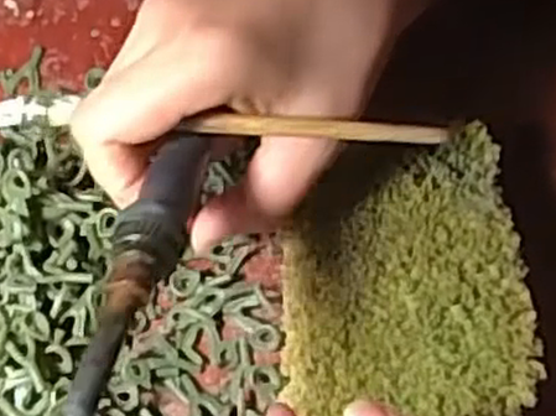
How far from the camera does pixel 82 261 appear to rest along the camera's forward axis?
0.373 meters

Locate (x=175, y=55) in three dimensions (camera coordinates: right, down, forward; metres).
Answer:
(-0.031, -0.047, 0.280)

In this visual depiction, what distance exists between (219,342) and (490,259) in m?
0.113

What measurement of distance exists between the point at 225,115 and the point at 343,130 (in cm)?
3.8

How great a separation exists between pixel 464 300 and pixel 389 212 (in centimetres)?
4.3

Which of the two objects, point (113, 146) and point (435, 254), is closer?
point (113, 146)

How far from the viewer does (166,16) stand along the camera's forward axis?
0.288 meters

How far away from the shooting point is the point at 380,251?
351 mm

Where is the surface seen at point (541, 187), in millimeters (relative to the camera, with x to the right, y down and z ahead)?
(113, -9, 404)

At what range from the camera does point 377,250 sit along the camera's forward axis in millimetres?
351

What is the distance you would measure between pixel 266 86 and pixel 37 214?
0.124m

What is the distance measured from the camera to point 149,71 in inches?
11.12

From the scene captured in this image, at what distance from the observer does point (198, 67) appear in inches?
10.97

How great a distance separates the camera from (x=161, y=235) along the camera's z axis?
0.884 ft

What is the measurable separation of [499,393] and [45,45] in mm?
258

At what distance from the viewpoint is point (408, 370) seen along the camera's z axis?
13.36 inches

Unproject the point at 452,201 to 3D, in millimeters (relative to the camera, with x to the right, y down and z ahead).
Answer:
(67, -3, 359)

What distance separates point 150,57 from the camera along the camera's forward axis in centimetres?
28.4

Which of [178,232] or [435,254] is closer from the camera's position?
[178,232]

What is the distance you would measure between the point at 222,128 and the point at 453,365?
12.4cm

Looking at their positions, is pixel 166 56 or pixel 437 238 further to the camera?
pixel 437 238
